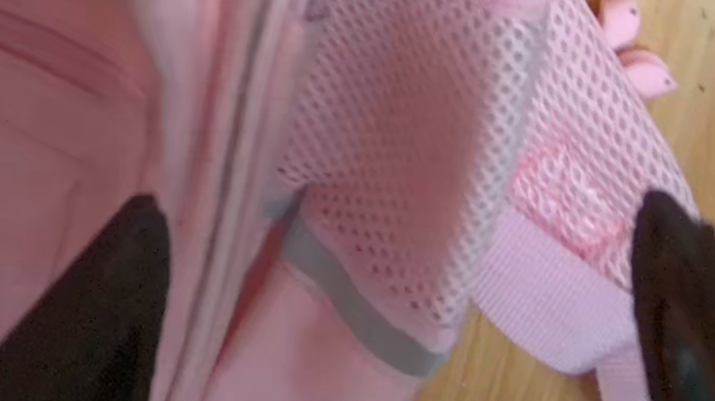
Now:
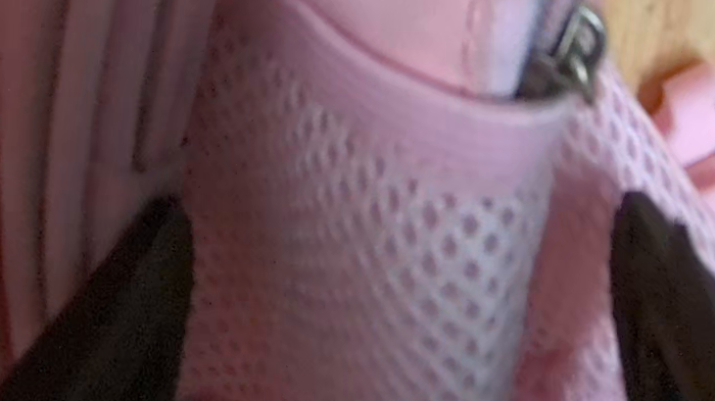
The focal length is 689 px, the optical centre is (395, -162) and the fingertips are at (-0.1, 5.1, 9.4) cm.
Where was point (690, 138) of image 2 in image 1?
[615, 32]
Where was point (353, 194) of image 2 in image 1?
[451, 20]
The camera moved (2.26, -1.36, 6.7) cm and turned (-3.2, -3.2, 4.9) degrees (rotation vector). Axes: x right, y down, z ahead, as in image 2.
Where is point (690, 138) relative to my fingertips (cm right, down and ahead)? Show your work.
In image 1: (615, 32)
Lens distortion: small
Corrected for the turn = (615, 32) rotated by (3.2, 3.2, -4.9) degrees = (669, -27)
Disparity in y = -27 - 138 = -165 px
Pixels from centre = -27 - (-162) = 135 px
Depth = (focal length · move down - pixels from centre · move ahead) / disparity = (689 · (-1.36) - 135 · 6.7) / (-165) = (-937.04 - 904.5) / (-165) = -1841.54 / (-165) = 11.2 cm
Right of the camera ≈ 4.8 cm
Down from the camera ≈ 4.6 cm
Offset = (right, down, depth) - fingertips = (4.8, 4.6, 11.2) - (-0.1, 5.1, 9.4) = (4.9, -0.5, 1.8) cm
Between the fingers? no
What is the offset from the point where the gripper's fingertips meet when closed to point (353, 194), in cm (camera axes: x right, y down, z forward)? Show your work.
In image 1: (451, 20)
Lens distortion: small
Corrected for the turn = (451, 20) rotated by (3.2, 3.2, -4.9) degrees = (503, -27)
Disparity in y = -27 - 194 = -221 px
Pixels from centre = -27 - (-162) = 135 px
Depth = (focal length · move down - pixels from centre · move ahead) / disparity = (689 · (-1.36) - 135 · 6.7) / (-221) = (-937.04 - 904.5) / (-221) = -1841.54 / (-221) = 8.3 cm
Right of the camera ≈ -0.5 cm
Down from the camera ≈ 4.0 cm
Offset = (right, down, depth) - fingertips = (-0.5, 4.0, 8.3) - (-0.1, 5.1, 9.4) = (-0.4, -1.1, -1.1) cm
Between the fingers? maybe
